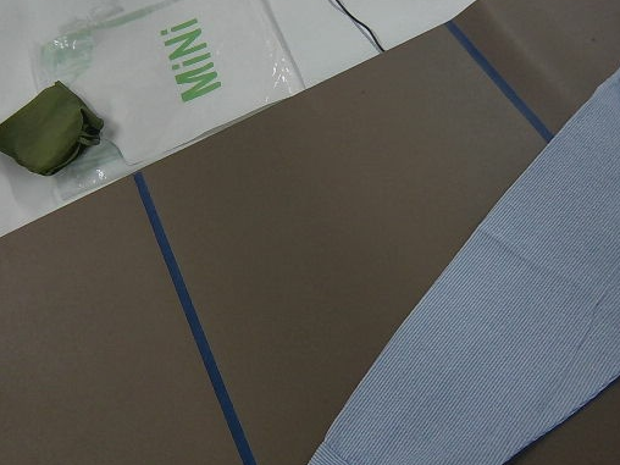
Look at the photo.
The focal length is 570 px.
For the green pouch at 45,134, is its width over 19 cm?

No.

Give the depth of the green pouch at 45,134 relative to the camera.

750 mm.

